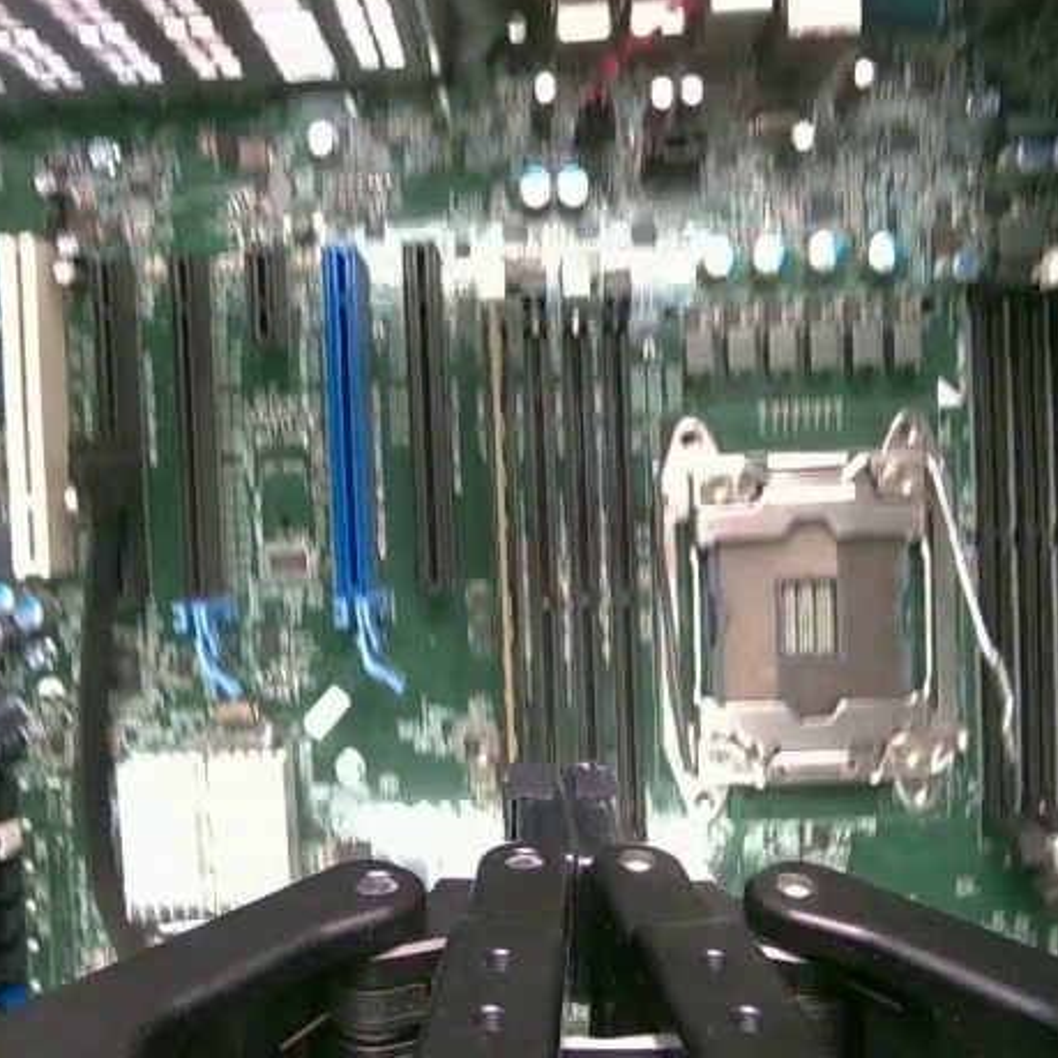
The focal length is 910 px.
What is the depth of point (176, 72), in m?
0.23
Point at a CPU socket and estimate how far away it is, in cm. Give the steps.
Position in the image: (810, 609)
Endpoints: (809, 452), (814, 783)
Span in pixels = √((814 − 809)² + (783 − 452)²) = 331 px
Real span ≈ 8.6 cm
Distance = focal length × real span / span in pixels = 910 × 8.6 / 331 = 23.6 cm
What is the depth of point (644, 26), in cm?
22.1
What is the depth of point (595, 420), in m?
0.24
